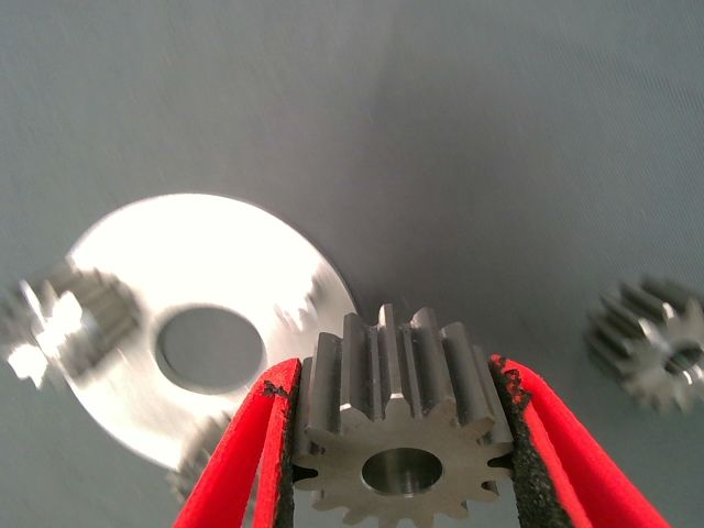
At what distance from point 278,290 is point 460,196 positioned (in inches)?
3.50

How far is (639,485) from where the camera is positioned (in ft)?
0.753

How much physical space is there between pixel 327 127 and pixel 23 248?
5.71 inches

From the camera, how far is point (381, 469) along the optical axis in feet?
0.281

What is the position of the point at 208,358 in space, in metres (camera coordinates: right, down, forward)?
(-0.072, 0.048, 0.201)

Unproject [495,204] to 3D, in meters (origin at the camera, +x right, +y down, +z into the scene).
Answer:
(0.059, -0.023, 0.184)

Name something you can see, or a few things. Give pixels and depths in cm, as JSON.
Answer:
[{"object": "smaller gear", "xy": [391, 435], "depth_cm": 7.4}]

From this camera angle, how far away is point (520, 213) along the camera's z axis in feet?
0.605

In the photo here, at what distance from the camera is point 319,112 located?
172 mm

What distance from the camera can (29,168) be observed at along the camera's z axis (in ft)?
0.578

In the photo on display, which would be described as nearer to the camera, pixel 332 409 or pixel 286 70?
pixel 332 409

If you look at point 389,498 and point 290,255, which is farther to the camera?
point 290,255

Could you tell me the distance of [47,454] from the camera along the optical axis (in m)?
0.216

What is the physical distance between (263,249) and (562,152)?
0.133 meters

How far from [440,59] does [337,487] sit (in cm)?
15.5

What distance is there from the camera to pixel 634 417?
21.5 cm

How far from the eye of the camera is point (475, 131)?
0.574 ft

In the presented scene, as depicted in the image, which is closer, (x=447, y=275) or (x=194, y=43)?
(x=194, y=43)
